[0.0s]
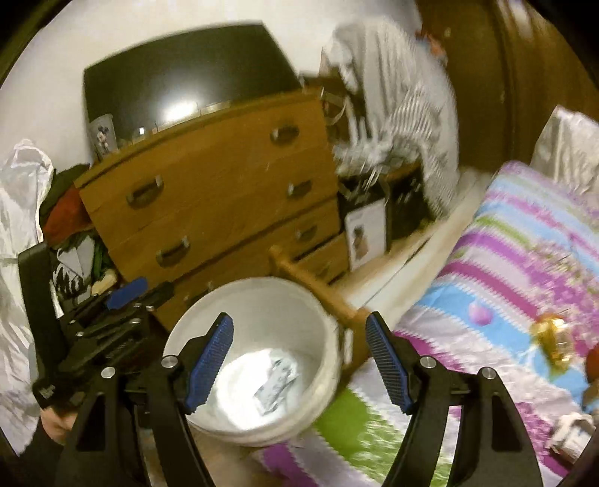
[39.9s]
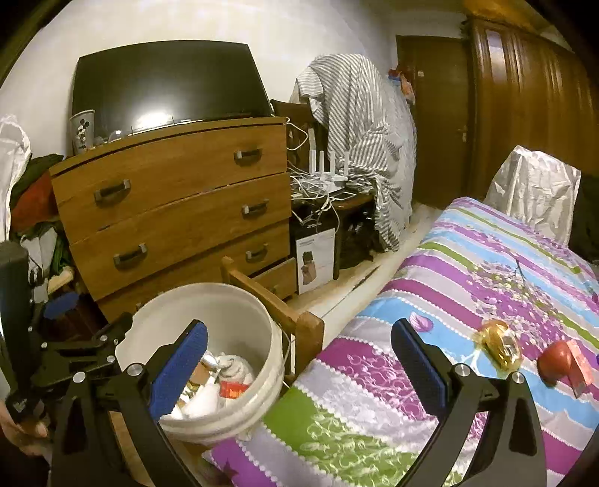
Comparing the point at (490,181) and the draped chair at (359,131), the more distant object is the point at (490,181).
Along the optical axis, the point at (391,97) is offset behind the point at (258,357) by 39.6 in.
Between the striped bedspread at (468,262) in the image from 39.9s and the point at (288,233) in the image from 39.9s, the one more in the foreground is the striped bedspread at (468,262) in the image from 39.9s.
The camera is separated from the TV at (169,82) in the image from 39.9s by 22.9 in.
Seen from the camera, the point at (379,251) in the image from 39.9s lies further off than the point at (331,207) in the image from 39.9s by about 16.9 in.
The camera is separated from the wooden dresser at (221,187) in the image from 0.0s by 23.5 in.
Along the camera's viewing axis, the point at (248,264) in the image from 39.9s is 34.2 in out.
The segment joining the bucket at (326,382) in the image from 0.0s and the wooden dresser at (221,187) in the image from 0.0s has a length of 21.7 in.
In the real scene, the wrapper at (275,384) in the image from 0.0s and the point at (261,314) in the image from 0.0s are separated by 5.2 in, point to point.
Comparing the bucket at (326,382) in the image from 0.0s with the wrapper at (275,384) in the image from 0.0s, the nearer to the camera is the bucket.
